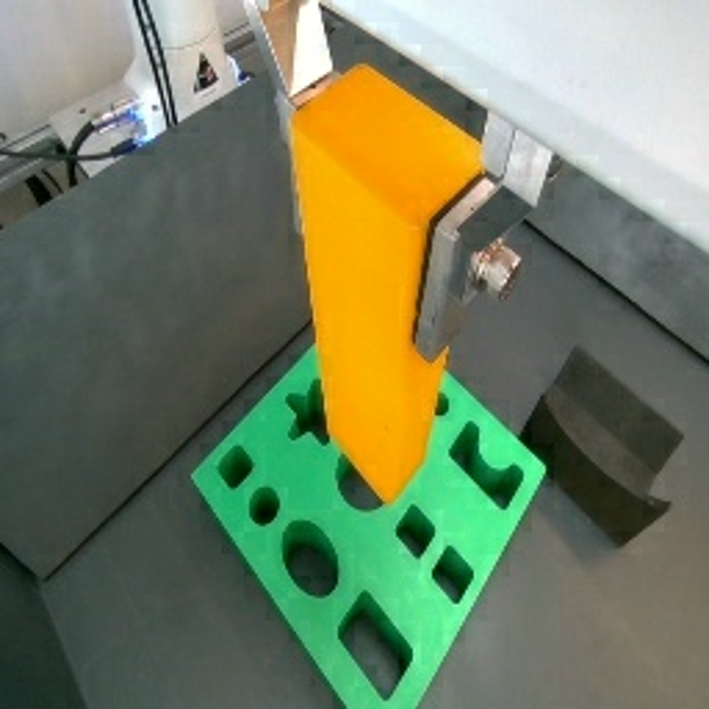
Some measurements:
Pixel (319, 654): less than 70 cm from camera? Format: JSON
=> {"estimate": true}
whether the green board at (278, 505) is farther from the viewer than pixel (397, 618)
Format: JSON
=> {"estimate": true}
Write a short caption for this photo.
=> Gripper holding an orange block over a green shape-sorting board
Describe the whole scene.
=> A metal gripper holds a long orange block above a green board with cut-outs of various shapes, including a star, ovals and squares. A dark block with a curved side lies on the grey surface to the right. Grey panels stand around the area, and part of a white robot with cables is visible at the upper left.
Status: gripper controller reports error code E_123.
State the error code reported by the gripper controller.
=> E_123
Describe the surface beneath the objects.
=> A flat, dark grey surface
